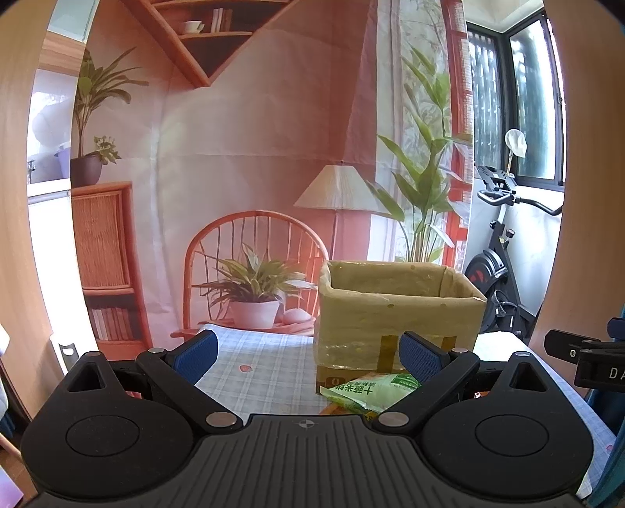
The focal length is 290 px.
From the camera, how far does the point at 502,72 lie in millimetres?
1460

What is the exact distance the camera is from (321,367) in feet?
1.602

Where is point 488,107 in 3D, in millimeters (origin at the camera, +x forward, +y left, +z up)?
(1648, -1358, 1192)

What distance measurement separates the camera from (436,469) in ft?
0.140

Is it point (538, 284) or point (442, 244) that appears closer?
point (442, 244)

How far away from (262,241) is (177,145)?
0.335 meters

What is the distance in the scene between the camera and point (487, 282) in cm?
141.0

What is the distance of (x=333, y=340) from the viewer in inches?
18.52

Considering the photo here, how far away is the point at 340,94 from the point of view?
0.674m

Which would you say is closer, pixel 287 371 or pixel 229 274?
pixel 287 371

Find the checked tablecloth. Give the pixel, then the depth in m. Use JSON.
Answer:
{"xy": [258, 371], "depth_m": 0.577}

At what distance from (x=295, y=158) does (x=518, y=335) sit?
4.109 ft

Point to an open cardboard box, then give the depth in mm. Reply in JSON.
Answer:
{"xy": [395, 313], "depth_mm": 440}

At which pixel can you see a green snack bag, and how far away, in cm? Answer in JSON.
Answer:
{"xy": [371, 389], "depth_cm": 35.5}

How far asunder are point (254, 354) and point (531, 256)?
1.643 m

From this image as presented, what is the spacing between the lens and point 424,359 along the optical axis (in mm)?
109

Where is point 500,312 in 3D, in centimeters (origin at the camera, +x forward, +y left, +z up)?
(104.0, -82.5, -20.2)

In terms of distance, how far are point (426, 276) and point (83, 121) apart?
0.963m

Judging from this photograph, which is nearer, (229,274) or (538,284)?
(229,274)

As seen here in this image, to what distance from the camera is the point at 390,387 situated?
1.128ft
